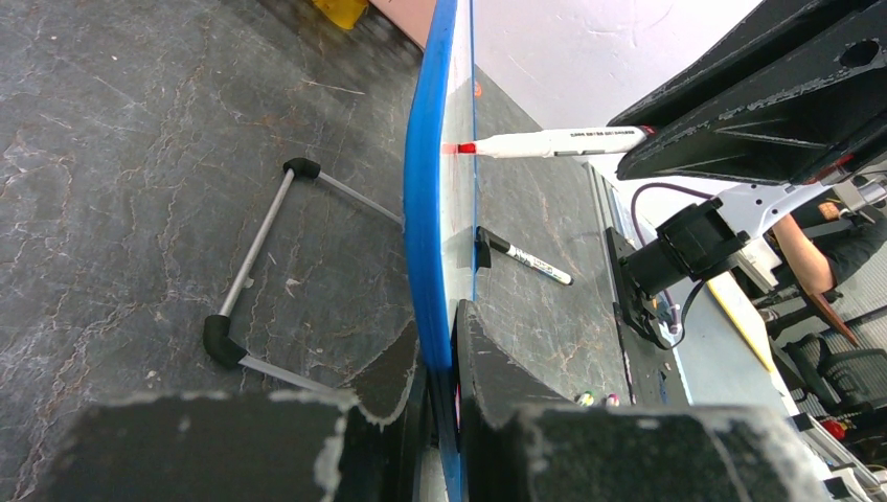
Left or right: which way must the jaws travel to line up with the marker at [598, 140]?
right
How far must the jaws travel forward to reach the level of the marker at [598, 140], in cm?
6.1 cm
